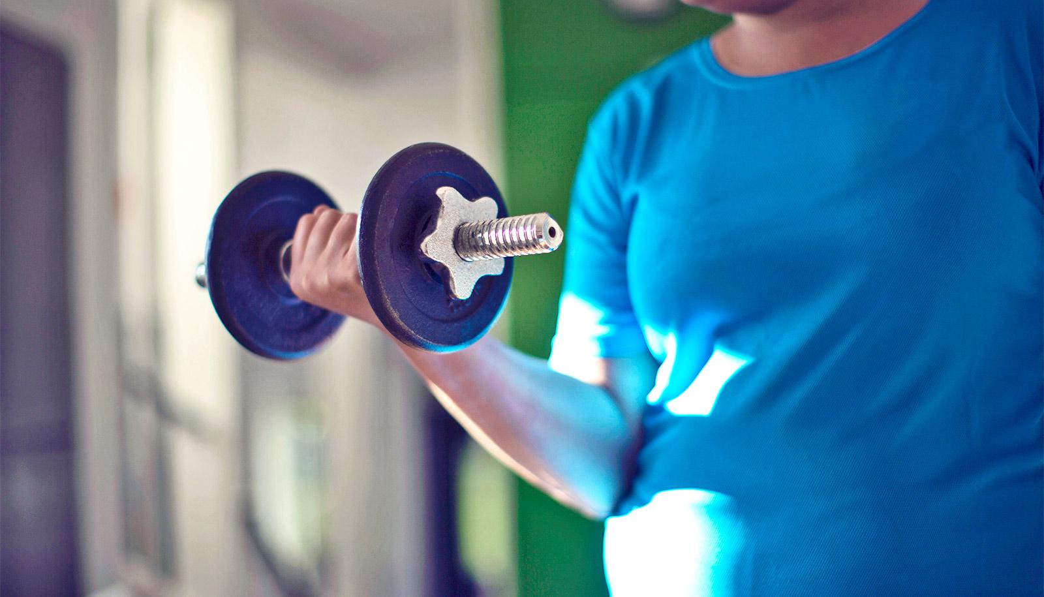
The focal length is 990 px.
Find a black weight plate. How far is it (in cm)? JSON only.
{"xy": [402, 258], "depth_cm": 73.4}
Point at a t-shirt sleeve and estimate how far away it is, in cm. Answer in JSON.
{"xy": [596, 257], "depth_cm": 88.5}
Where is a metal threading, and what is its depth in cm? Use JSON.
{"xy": [507, 237], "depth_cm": 71.5}
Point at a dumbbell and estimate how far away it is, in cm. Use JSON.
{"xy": [397, 243], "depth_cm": 73.3}
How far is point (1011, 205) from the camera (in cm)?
70.2
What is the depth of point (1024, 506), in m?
0.68
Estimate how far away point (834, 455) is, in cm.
71.9
